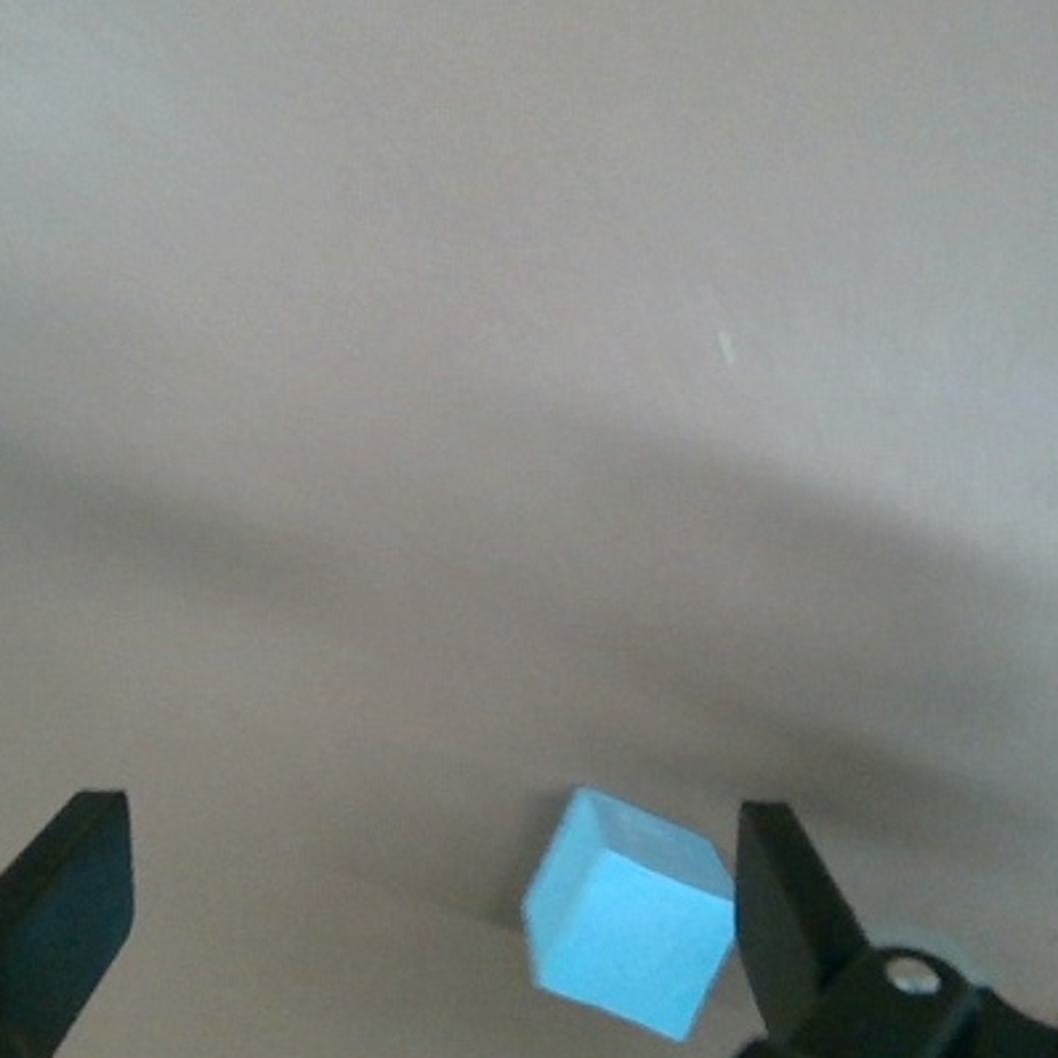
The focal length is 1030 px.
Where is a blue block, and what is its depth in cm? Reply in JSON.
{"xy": [631, 897], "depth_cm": 36.3}
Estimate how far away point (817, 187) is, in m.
0.40
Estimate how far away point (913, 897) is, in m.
0.43
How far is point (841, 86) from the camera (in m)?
0.40
